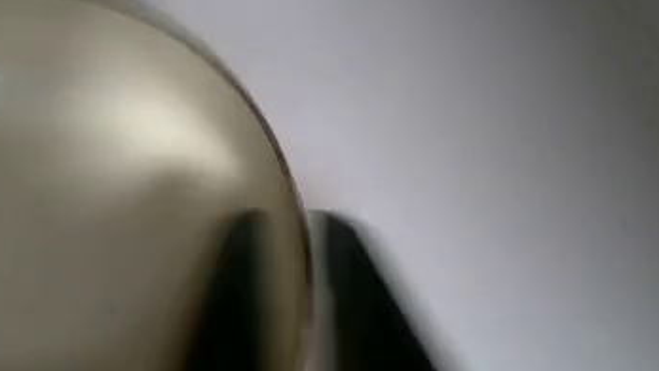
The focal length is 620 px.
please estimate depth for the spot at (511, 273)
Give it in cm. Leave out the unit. 16.9
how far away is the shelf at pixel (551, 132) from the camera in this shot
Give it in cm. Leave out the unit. 18.1
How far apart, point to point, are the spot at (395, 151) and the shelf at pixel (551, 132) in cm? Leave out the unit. 4.2
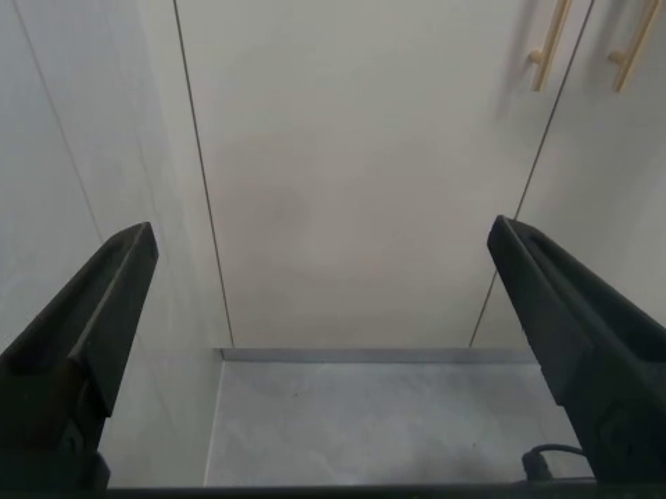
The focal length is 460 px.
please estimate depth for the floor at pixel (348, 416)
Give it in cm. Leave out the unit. 77.0
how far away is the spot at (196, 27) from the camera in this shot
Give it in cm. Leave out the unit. 41.2
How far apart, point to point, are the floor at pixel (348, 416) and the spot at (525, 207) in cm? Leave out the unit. 43.4
